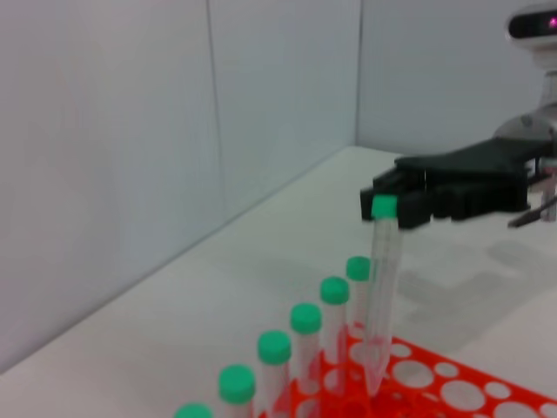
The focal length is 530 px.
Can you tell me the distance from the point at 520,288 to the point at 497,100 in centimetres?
36.5

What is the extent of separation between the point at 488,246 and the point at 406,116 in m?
0.335

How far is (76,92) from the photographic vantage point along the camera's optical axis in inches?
18.81

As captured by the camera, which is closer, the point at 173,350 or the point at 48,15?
the point at 48,15

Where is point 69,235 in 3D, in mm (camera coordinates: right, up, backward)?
(-194, -23, -509)

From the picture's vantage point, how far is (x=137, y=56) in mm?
524

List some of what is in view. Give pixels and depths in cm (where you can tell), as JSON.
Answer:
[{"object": "rack", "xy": [426, 384], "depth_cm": 39.8}, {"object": "tube", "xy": [382, 271]}]

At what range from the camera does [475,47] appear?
0.809m

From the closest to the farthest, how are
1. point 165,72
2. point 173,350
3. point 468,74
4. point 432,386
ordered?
point 432,386, point 173,350, point 165,72, point 468,74

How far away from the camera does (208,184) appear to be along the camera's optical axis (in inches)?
26.00

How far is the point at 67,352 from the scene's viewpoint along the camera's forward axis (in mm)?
497

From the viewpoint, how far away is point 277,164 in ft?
2.561

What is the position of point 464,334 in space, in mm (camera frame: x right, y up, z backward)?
(181, -117, -506)

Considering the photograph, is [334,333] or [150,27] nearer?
[334,333]

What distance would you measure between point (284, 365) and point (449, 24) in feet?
2.212

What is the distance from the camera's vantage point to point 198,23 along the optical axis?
22.94 inches

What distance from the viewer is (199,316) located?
0.540 metres

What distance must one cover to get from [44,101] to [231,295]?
0.864ft
